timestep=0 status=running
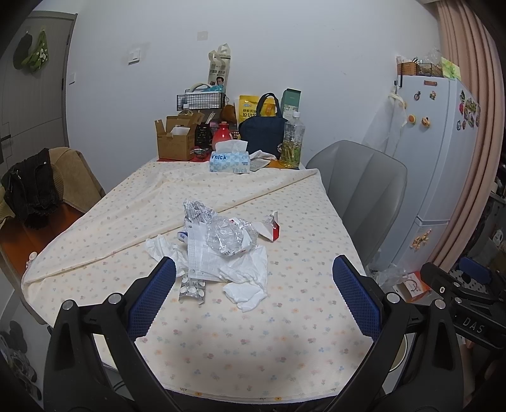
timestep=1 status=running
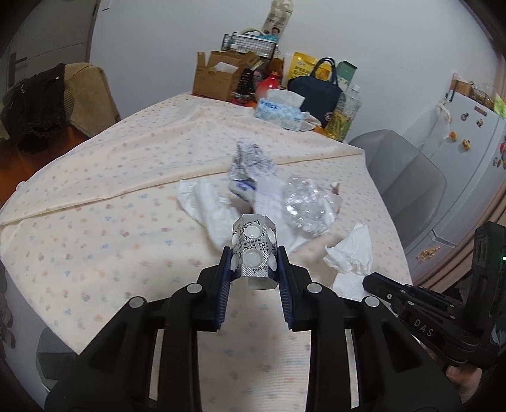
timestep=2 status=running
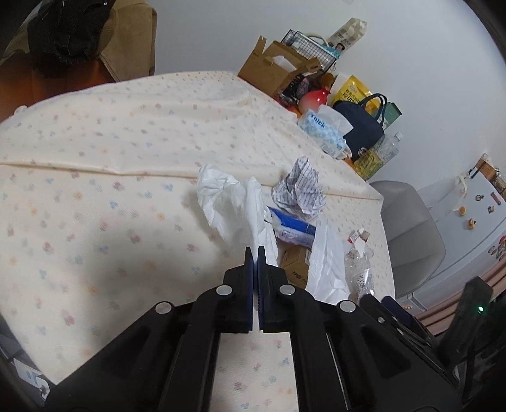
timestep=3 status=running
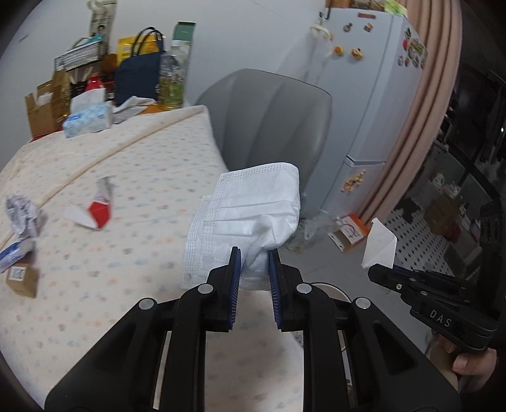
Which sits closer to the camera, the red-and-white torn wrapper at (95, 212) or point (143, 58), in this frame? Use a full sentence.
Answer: Of the red-and-white torn wrapper at (95, 212) and point (143, 58), nearest the camera position is the red-and-white torn wrapper at (95, 212).
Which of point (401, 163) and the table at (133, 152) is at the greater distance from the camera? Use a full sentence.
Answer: Between point (401, 163) and the table at (133, 152), the one lying at greater depth is point (401, 163).
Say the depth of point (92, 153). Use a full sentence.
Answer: From where the picture was taken, point (92, 153) is about 280 millimeters away.
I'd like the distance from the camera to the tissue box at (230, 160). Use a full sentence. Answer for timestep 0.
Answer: The depth of the tissue box at (230, 160) is 633 millimeters.
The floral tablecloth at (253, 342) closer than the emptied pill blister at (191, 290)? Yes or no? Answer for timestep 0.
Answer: Yes.
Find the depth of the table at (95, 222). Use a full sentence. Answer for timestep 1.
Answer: The table at (95, 222) lies at roughly 174 millimeters from the camera.
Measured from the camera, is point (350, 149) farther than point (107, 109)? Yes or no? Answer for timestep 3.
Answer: Yes.
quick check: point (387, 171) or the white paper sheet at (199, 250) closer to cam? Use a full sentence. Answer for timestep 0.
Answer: For point (387, 171) versus the white paper sheet at (199, 250), closer to the camera is the white paper sheet at (199, 250).
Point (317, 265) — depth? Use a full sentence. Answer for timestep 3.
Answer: The depth of point (317, 265) is 1078 millimeters.
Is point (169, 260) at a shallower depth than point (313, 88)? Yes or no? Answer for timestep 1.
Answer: Yes.
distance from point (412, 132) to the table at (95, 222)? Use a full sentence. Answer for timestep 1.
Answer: Taking depth into account, point (412, 132) and the table at (95, 222) are 1494 millimeters apart.
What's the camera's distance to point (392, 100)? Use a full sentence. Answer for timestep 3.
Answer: Point (392, 100) lies at roughly 675 millimeters from the camera.
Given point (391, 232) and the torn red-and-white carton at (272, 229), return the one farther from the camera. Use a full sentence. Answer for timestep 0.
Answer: Checking point (391, 232) against the torn red-and-white carton at (272, 229), the farther from the camera turns out to be point (391, 232).
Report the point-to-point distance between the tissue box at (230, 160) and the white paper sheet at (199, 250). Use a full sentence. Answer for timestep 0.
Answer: Measured point to point, the tissue box at (230, 160) and the white paper sheet at (199, 250) are 417 millimeters apart.
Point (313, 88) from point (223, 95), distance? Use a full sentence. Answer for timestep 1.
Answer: The distance separating point (313, 88) and point (223, 95) is roughly 342 millimeters.
